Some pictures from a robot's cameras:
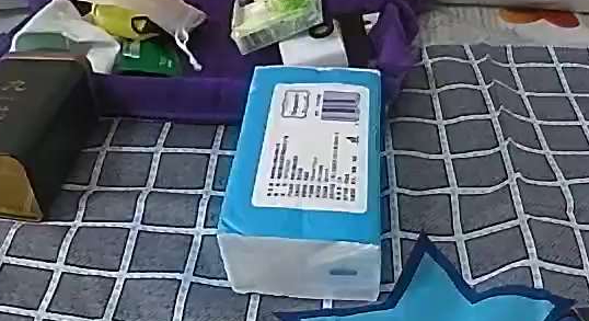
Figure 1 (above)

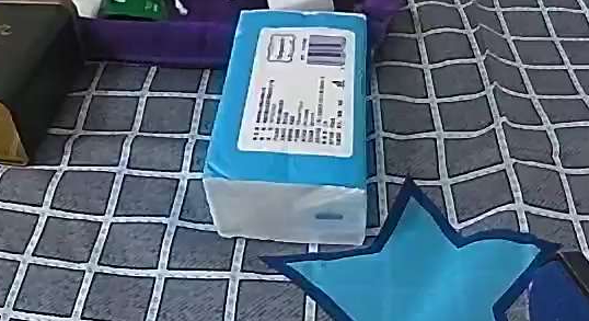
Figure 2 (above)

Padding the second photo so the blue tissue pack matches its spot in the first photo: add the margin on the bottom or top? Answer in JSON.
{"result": "top"}

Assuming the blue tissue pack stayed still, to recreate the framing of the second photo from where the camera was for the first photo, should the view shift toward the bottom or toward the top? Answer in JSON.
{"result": "toward the bottom"}

